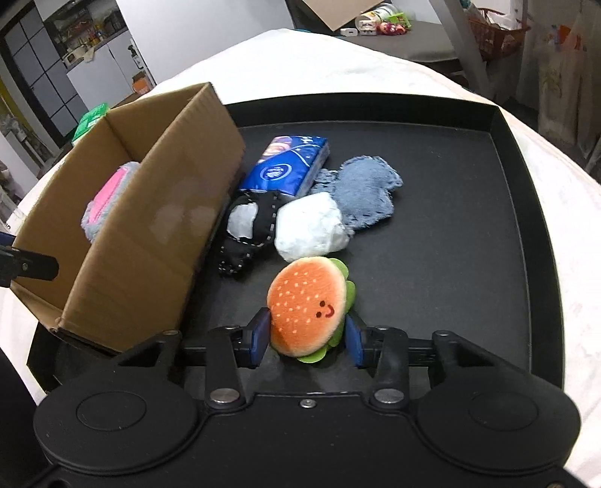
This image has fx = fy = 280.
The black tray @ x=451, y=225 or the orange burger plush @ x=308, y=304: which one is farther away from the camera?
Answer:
the black tray
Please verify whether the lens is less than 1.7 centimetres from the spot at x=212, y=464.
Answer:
no
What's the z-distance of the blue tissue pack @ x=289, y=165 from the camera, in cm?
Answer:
19.7 centimetres
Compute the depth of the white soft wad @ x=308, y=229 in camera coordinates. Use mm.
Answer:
159 millimetres
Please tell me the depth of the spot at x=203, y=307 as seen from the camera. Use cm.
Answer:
17.3 centimetres
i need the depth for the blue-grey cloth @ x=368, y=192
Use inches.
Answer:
6.9 inches
